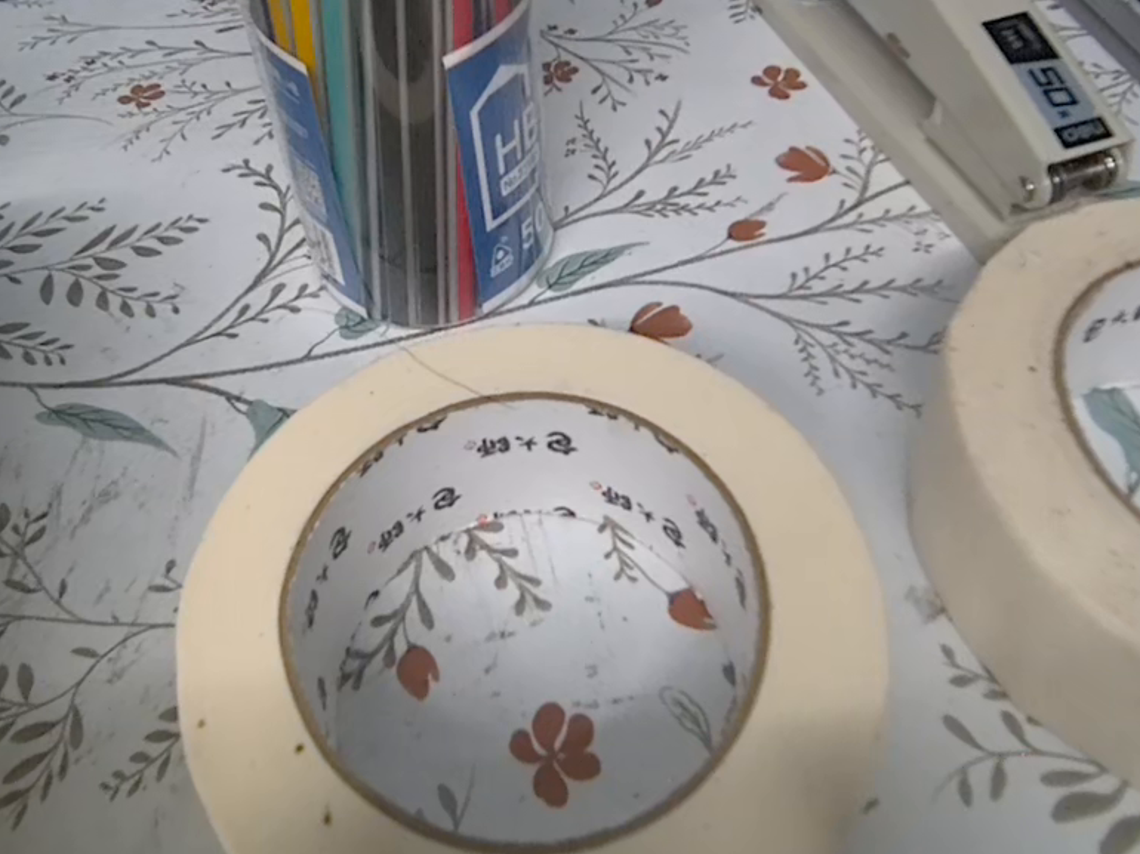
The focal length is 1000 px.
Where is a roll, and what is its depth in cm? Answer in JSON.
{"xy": [538, 628], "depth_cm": 20.4}
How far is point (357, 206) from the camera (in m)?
0.242
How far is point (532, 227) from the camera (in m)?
0.261
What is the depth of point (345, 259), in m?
0.256
